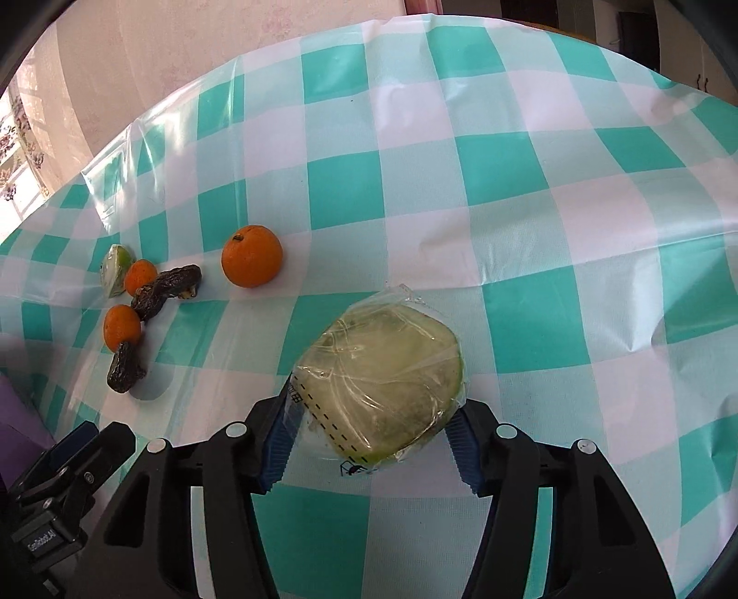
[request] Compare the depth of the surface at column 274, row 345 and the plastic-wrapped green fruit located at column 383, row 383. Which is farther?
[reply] surface at column 274, row 345
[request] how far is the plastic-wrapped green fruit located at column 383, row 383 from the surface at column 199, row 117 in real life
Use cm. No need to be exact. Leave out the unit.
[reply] 29
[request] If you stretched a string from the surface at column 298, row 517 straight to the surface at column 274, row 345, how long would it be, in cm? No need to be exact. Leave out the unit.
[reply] 10
